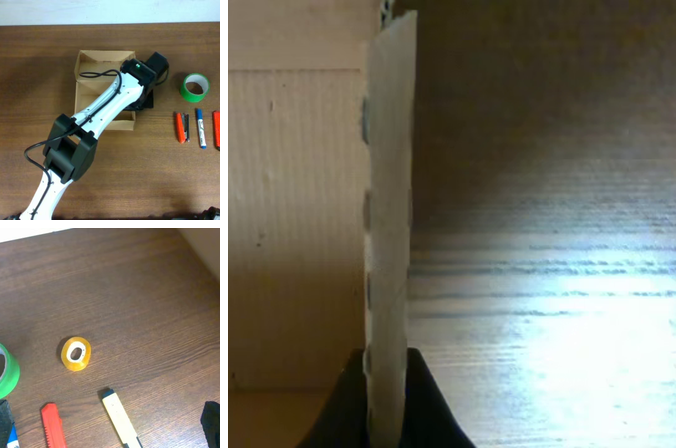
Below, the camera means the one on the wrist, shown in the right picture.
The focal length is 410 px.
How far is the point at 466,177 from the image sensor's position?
15.1cm

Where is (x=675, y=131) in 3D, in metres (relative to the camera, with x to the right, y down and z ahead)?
(0.079, -0.033, 0.158)

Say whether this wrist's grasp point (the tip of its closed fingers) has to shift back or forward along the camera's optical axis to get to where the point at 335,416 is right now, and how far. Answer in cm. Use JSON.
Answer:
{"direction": "back", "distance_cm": 3.3}

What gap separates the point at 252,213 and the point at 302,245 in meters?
0.022

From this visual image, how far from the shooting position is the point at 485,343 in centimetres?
17.5

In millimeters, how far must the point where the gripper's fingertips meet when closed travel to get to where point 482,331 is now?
84

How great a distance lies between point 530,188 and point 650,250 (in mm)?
57

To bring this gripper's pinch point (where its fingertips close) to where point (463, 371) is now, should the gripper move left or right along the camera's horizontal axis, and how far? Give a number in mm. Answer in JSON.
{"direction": "right", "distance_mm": 20}

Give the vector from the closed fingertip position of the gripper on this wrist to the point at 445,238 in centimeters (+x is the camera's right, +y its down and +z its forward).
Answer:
(1.2, -2.9, 6.3)

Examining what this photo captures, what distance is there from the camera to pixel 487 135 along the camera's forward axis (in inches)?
5.80

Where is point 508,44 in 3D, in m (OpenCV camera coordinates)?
(0.018, -0.060, 0.139)

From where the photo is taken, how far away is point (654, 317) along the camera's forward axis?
18.3cm

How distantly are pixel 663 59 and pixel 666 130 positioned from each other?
25 mm

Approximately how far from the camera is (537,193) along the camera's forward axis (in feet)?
0.516

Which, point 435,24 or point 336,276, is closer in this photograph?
point 435,24

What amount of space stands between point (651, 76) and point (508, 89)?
0.163ft

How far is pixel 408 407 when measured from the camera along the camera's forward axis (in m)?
0.070

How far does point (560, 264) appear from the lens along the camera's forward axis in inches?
6.63

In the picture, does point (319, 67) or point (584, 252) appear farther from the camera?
point (584, 252)

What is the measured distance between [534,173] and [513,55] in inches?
1.65

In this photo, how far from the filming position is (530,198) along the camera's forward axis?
0.158 meters

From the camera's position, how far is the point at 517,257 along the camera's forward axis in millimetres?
164

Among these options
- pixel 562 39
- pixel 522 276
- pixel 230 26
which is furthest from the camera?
pixel 522 276

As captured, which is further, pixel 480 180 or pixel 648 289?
pixel 648 289

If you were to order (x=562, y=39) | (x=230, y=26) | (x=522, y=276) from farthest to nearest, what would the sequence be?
(x=522, y=276)
(x=562, y=39)
(x=230, y=26)

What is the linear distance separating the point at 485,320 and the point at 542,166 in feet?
0.217

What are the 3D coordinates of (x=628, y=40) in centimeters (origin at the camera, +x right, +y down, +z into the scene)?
(5.8, -6.2, 14.5)
